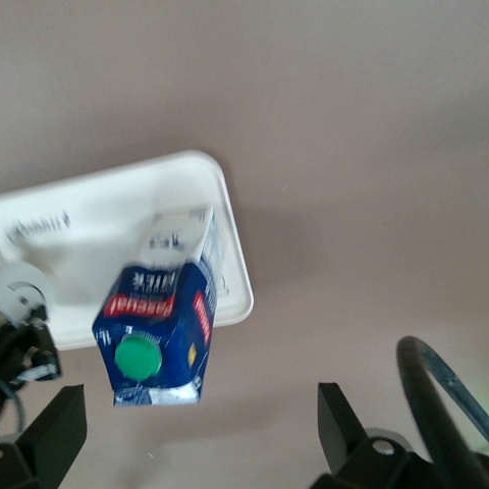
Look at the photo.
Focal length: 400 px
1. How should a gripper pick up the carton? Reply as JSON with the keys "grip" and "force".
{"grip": "across two opposite sides of the body", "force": "gentle but firm, so the carton is not crushed"}
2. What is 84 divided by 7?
12
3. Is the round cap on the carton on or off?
The cap is on the carton.
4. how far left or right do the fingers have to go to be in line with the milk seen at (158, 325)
Left: 0.04 metres.
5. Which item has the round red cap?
The carton has a round cap, but it is green rather than red.
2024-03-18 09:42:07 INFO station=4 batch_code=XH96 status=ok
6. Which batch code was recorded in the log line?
XH96
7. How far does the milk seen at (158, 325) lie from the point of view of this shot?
0.27 metres.
